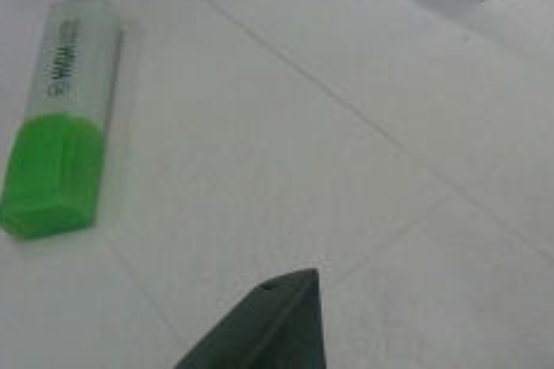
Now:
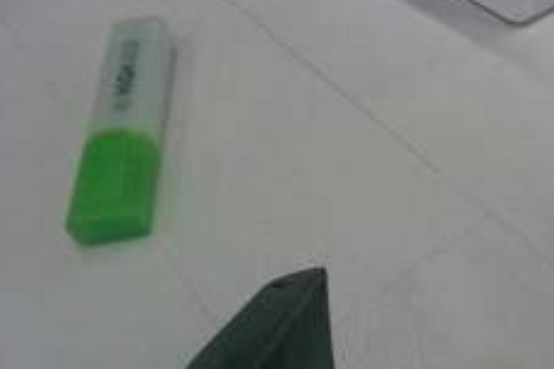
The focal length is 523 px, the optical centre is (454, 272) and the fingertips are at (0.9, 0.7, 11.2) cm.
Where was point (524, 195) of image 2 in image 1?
[494, 169]
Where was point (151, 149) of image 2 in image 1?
[93, 134]
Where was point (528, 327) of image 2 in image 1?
[502, 306]
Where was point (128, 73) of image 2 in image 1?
[66, 55]
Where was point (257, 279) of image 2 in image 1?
[211, 268]
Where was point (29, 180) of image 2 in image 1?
out of view
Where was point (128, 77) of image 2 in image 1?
[66, 60]
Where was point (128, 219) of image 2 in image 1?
[67, 209]
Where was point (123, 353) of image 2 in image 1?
[64, 353]
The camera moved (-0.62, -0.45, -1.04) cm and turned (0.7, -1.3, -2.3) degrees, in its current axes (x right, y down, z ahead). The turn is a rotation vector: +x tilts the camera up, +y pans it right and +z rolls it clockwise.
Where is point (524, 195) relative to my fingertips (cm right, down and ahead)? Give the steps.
Same point in image 1: (494, 169)
Lens distortion: small
Without the rotation = (494, 169) rotated by (-0.7, 1.3, 2.3) degrees = (510, 177)
Disparity in y = 177 - 195 = -18 px
Pixels from centre = 177 - 272 = -95 px
Depth = (focal length · move down - pixels from centre · move ahead) / disparity = (523 · (-0.45) - (-95) · (-1.04)) / (-18) = (-235.35 - 98.8) / (-18) = -334.15 / (-18) = 18.6 cm
Right of the camera = (x - centre x) · depth / focal length = (524 - 454) · 18.6 / 523 = 2.5 cm
Down from the camera = (y - centre y) · depth / focal length = (195 - 272) · 18.6 / 523 = -2.7 cm
Offset = (right, down, depth) - fingertips = (2.5, -2.7, 18.6) - (0.9, 0.7, 11.2) = (1.6, -3.4, 7.4) cm
Is that point where the fingertips would close? no
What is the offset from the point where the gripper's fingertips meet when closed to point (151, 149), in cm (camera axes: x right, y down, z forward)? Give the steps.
Same point in image 1: (93, 134)
Lens distortion: small
Without the rotation = (93, 134) rotated by (-0.7, 1.3, 2.3) degrees = (117, 129)
Disparity in x = 117 - 151 = -34 px
Pixels from centre = 117 - 454 = -337 px
Depth = (focal length · move right - pixels from centre · move ahead) / disparity = (523 · (-0.62) - (-337) · (-1.04)) / (-34) = (-324.26 - 350.48) / (-34) = -674.74 / (-34) = 19.8 cm
Right of the camera = (x - centre x) · depth / focal length = (151 - 454) · 19.8 / 523 = -11.5 cm
Down from the camera = (y - centre y) · depth / focal length = (149 - 272) · 19.8 / 523 = -4.7 cm
Offset = (right, down, depth) - fingertips = (-11.5, -4.7, 19.8) - (0.9, 0.7, 11.2) = (-12.4, -5.4, 8.6) cm
Is that point where the fingertips would close? no
